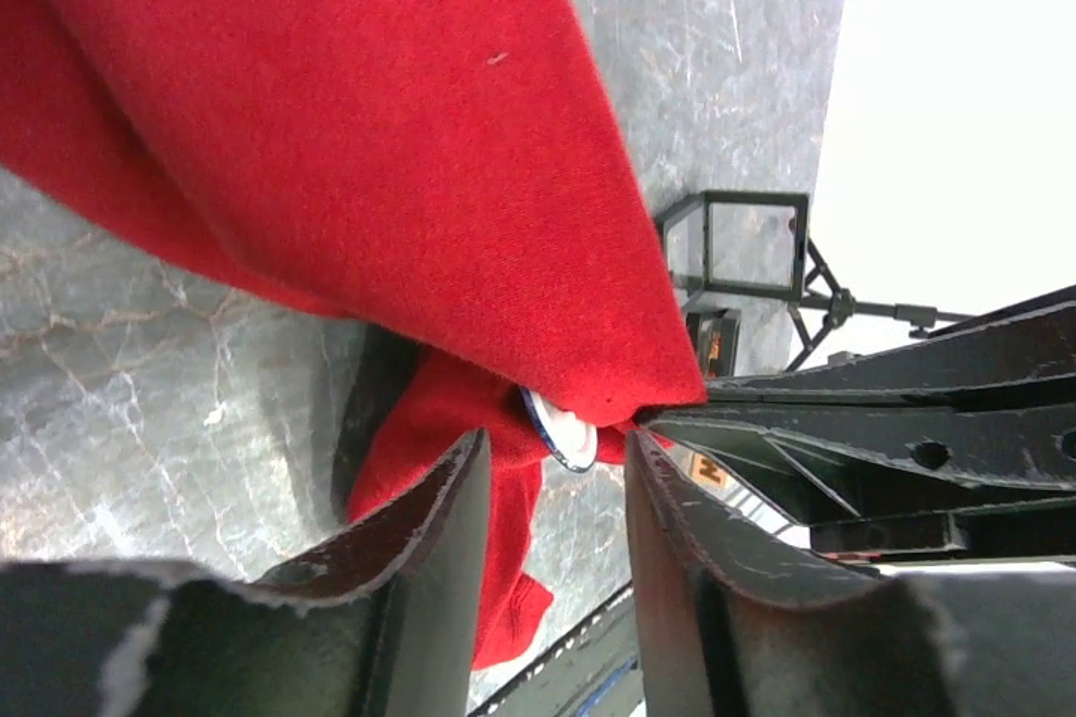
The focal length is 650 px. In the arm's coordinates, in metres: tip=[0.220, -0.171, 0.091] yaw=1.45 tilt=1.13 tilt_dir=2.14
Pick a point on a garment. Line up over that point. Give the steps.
Garment: pixel (354, 156)
Spot straight below the gripper: (316, 385)
Gap right in the image: about -0.015 m (measured in the arm's xy plane; from this camera angle, the point appears right of the landing spot)
Gap up in the image: about 0.064 m
Image right, in the arm's axes = (cos(yaw), sin(yaw)) = (cos(1.45), sin(1.45)) = (0.121, 0.993)
Image up, in the arm's axes = (-sin(yaw), cos(yaw)) = (-0.993, 0.121)
Move = gap right * image right + gap up * image up = -0.015 * (0.121, 0.993) + 0.064 * (-0.993, 0.121) = (-0.065, -0.007) m
New position = tip + move = (0.220, -0.171) + (-0.065, -0.007) = (0.155, -0.178) m
Length of the move = sqrt((-0.065)^2 + (-0.007)^2) = 0.065 m
Lined up to begin with (within 0.02 m)? 0.065 >= 0.02, so no
